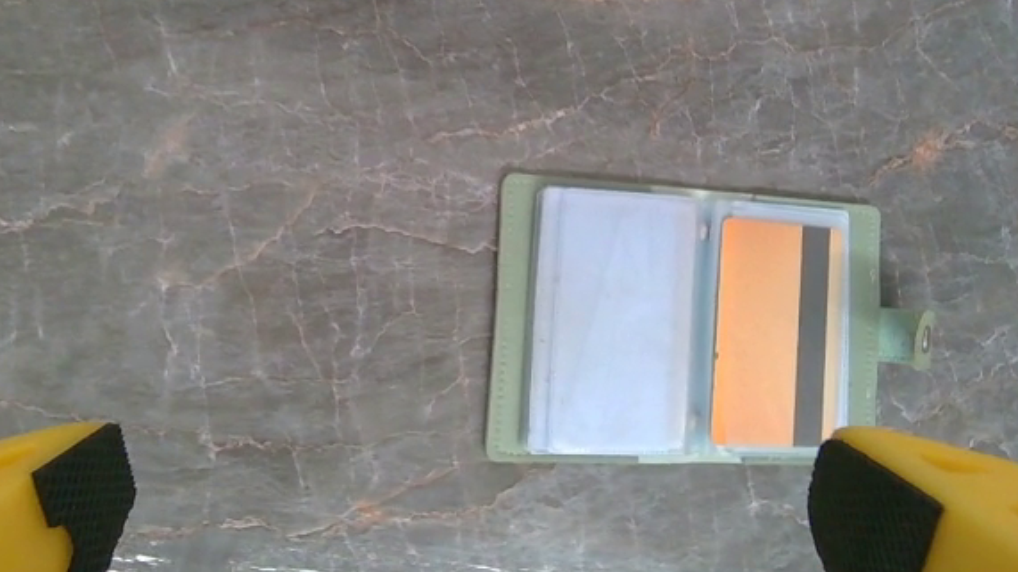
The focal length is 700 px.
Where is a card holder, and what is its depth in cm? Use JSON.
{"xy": [507, 325], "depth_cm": 25.8}
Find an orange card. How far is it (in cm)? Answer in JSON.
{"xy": [756, 332], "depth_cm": 26.8}
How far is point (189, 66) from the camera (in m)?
0.243
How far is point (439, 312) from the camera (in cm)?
25.4
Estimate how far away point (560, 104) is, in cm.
26.7
